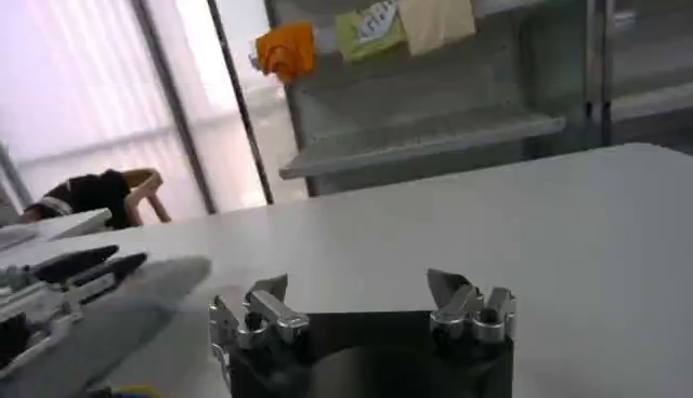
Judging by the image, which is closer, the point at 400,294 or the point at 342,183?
the point at 400,294

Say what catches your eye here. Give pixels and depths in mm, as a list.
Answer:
- shirt (286, 52): 1081 mm

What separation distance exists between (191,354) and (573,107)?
1167 mm

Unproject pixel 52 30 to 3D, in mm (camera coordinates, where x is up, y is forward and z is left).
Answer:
(902, 1831, 1537)

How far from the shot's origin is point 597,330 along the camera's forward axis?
0.245 m

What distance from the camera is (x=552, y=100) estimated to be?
126.7 centimetres

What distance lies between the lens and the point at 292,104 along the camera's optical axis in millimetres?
1520

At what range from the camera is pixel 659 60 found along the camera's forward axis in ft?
4.155

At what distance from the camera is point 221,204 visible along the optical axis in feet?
6.656

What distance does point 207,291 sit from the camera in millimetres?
418

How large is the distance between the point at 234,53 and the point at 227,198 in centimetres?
76.3

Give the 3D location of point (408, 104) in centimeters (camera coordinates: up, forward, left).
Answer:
(41.3, 145.6, -23.6)

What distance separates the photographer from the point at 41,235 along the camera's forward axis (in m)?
0.860

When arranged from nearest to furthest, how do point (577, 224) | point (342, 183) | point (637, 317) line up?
point (637, 317)
point (577, 224)
point (342, 183)

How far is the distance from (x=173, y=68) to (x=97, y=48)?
423 millimetres

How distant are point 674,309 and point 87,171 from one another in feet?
8.499

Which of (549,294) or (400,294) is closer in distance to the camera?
(549,294)

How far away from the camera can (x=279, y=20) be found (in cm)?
144.3
